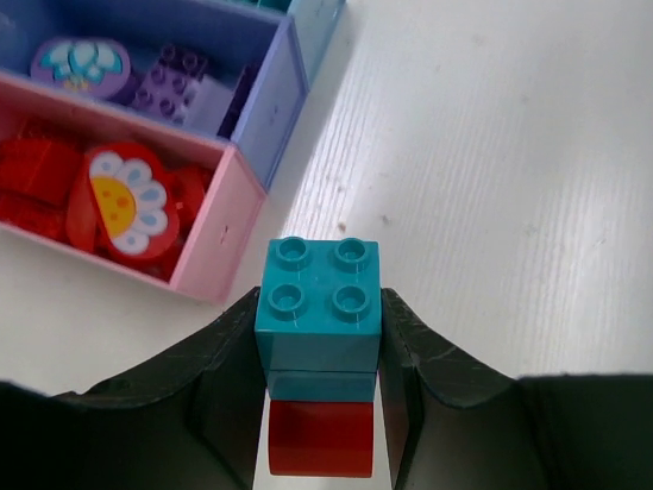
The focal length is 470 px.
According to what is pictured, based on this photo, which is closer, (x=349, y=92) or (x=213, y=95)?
(x=213, y=95)

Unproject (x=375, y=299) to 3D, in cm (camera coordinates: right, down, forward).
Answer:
(1.2, 1.4, 11.9)

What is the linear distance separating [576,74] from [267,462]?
12.04 inches

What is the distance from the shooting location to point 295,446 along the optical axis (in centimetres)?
14.2

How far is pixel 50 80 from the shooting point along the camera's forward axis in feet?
0.930

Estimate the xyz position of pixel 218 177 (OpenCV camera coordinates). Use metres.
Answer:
(-0.050, -0.031, 0.219)

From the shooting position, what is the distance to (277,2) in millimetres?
283

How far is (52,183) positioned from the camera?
0.261 m

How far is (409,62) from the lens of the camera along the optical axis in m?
0.306

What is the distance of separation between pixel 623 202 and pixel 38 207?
34.7 cm

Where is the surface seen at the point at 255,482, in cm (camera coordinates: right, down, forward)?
(-4.0, 13.2, 25.9)

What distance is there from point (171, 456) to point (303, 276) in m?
0.066

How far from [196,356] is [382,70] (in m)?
0.264

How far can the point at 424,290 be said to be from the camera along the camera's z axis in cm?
27.4

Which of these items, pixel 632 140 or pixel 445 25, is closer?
pixel 632 140

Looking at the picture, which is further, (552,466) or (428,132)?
(428,132)

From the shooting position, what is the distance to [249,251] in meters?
0.288

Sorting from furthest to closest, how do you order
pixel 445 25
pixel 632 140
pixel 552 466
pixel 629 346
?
pixel 445 25
pixel 632 140
pixel 629 346
pixel 552 466

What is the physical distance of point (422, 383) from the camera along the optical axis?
0.073 meters

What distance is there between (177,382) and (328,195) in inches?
8.78

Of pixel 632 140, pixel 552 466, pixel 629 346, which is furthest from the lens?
pixel 632 140

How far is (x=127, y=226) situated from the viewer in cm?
23.7

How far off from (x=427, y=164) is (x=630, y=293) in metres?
0.141
